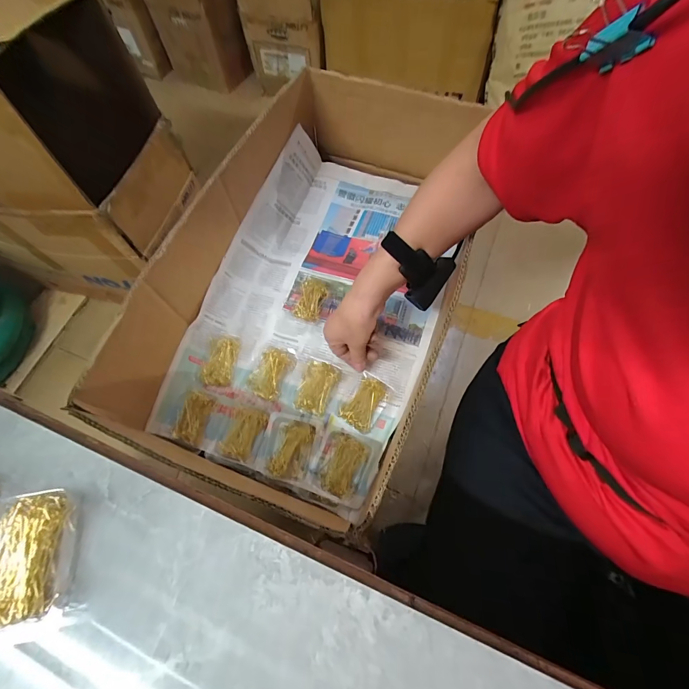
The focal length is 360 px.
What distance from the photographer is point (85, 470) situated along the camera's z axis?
0.27 m

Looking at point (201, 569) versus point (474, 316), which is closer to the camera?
point (201, 569)

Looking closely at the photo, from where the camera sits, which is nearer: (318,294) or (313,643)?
(313,643)

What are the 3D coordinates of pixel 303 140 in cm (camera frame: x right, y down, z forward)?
(-7.3, -36.3, 64.5)

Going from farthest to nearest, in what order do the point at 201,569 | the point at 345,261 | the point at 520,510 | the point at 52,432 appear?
the point at 345,261 > the point at 520,510 > the point at 52,432 > the point at 201,569

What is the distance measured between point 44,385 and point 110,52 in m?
0.97

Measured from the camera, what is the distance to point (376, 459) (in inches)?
18.95

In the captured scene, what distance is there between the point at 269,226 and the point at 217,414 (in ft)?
1.07

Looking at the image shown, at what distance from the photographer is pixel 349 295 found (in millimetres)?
424

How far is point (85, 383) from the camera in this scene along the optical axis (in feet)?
1.26

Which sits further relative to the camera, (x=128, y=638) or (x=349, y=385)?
(x=349, y=385)

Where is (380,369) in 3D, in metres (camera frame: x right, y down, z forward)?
(0.053, 0.036, 0.526)

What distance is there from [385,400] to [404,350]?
83 millimetres

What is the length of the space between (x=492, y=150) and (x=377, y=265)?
0.504 feet

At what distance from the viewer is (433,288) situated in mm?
457

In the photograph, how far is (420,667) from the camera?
0.707 feet

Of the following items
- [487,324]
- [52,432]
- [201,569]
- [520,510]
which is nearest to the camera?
[201,569]

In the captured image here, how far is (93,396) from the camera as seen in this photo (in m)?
0.40

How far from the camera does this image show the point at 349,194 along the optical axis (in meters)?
0.67

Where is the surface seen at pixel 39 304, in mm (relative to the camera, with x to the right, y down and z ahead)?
(-1092, -142, 1302)

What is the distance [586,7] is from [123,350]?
1432mm

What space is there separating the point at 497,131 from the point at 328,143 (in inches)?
17.47

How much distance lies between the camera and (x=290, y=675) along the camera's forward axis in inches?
8.53
